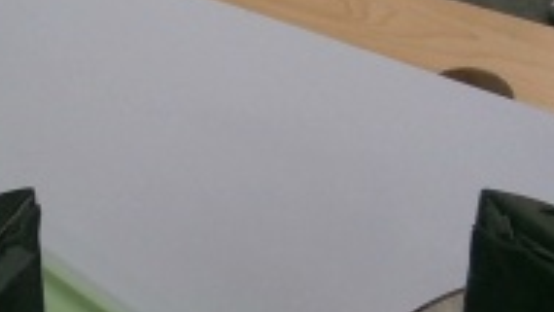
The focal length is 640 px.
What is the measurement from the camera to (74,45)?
42.3 centimetres

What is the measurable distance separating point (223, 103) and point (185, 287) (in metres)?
0.124

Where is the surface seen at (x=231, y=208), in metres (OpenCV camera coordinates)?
(-0.024, 0.027, 0.324)

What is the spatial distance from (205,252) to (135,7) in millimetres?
218

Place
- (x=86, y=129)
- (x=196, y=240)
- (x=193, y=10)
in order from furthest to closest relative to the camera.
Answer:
(x=193, y=10) > (x=86, y=129) > (x=196, y=240)

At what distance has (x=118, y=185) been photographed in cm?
33.8

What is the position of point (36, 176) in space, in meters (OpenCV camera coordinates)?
(-0.136, 0.011, 0.345)

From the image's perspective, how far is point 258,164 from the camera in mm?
344

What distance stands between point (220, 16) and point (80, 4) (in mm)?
107

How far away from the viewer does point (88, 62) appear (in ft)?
1.345

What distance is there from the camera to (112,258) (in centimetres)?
30.7

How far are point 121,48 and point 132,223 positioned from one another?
0.146 metres

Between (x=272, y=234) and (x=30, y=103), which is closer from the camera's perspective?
(x=272, y=234)

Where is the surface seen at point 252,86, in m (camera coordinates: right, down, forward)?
(-0.016, -0.042, 0.386)

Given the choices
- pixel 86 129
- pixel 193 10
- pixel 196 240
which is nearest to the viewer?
pixel 196 240

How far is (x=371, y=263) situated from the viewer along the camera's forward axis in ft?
0.984

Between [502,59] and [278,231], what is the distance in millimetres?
202

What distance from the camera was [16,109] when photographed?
38.3 centimetres

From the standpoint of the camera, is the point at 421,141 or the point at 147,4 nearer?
the point at 421,141

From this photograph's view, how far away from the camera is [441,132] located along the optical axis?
35.3cm

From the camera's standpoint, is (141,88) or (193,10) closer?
(141,88)

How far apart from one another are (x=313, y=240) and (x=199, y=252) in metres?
0.056

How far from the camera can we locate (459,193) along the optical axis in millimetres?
326
